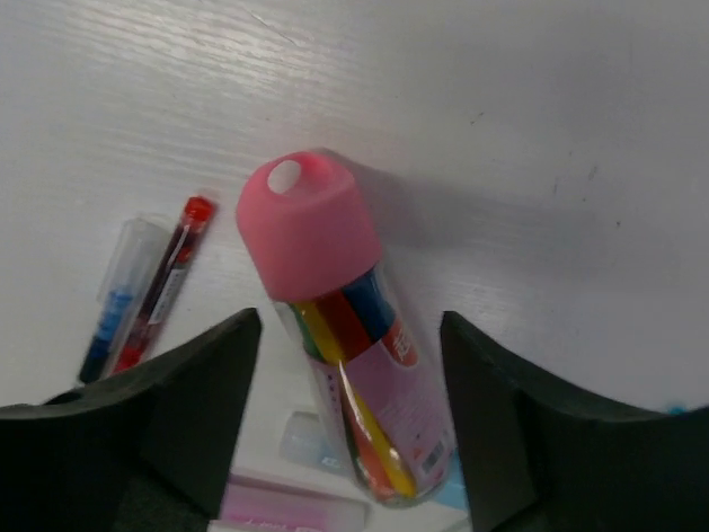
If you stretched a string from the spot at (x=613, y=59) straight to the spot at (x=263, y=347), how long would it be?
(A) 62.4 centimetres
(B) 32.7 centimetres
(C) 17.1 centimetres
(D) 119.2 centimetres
C
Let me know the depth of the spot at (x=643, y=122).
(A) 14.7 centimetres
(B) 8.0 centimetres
A
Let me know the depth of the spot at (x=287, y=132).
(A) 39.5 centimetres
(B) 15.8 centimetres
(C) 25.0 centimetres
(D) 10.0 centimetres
B
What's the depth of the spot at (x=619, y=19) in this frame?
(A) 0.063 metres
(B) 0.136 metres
B
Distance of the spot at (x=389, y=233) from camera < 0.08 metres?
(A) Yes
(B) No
B
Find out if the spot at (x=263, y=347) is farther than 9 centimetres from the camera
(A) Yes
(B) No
A
